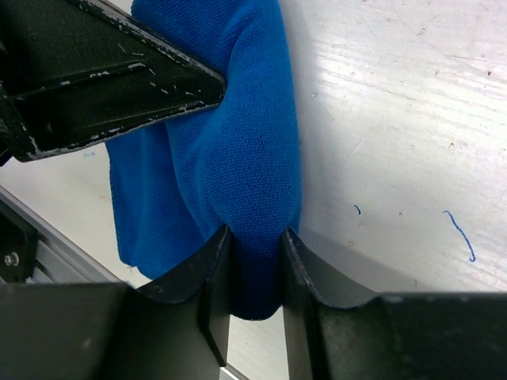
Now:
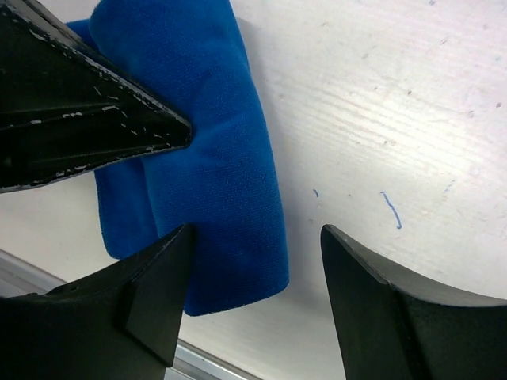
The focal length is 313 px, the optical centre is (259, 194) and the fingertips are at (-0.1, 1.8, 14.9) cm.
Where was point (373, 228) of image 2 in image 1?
[433, 258]
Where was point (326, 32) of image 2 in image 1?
[369, 8]
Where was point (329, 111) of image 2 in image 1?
[374, 107]
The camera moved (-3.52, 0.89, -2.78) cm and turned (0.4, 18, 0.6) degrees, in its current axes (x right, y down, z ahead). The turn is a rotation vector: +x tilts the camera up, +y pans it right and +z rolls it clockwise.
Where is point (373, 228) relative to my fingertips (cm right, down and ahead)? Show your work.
Same point in image 1: (433, 258)
Lens distortion: small
Without the rotation = (433, 258) rotated by (-0.4, -18, -0.6) degrees = (321, 252)
Parallax in x = 321 - 373 = -52 px
Pixels from centre = 321 - 259 = 62 px
Depth = (focal length × move right - pixels from centre × move ahead) / parallax = (313 × (-3.52) - 62 × (-2.78)) / (-52) = (-1101.76 - (-172.36)) / (-52) = -929.4 / (-52) = 17.9 cm
Right of the camera = (x - centre x) × depth / focal length = (373 - 259) × 17.9 / 313 = 6.5 cm
Down from the camera = (y - centre y) × depth / focal length = (228 - 194) × 17.9 / 313 = 1.9 cm
From the fingertips = (right, down, depth) - fingertips = (6.5, 1.9, 17.9) - (-0.1, 1.8, 14.9) = (6.6, 0.1, 3.0) cm
Between the fingers? no
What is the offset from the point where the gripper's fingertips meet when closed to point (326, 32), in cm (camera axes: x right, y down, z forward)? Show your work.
Same point in image 1: (369, 8)
Lens distortion: small
Without the rotation = (369, 8) rotated by (-0.4, -18, -0.6) degrees = (264, 21)
Parallax in x = 264 - 326 = -62 px
Pixels from centre = 264 - 259 = 5 px
Depth = (focal length × move right - pixels from centre × move ahead) / parallax = (313 × (-3.52) - 5 × (-2.78)) / (-62) = (-1101.76 - (-13.9)) / (-62) = -1087.86 / (-62) = 17.5 cm
Right of the camera = (x - centre x) × depth / focal length = (326 - 259) × 17.5 / 313 = 3.7 cm
Down from the camera = (y - centre y) × depth / focal length = (32 - 194) × 17.5 / 313 = -9.1 cm
From the fingertips = (right, down, depth) - fingertips = (3.7, -9.1, 17.5) - (-0.1, 1.8, 14.9) = (3.8, -10.9, 2.6) cm
Between the fingers? no
